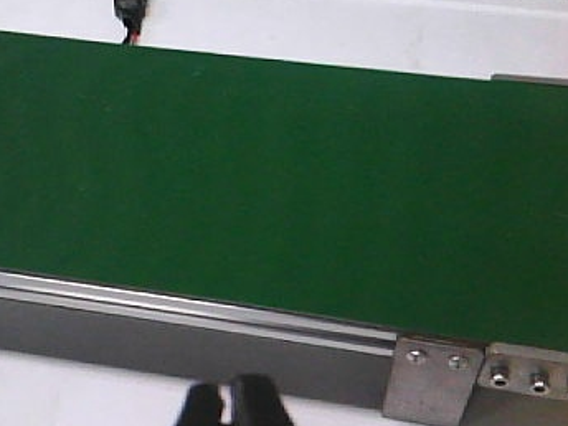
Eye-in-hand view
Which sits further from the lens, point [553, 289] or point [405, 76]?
Point [405, 76].
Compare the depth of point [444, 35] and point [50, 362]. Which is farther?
Point [444, 35].
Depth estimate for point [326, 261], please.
~338 mm.
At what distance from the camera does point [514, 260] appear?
~339 mm.
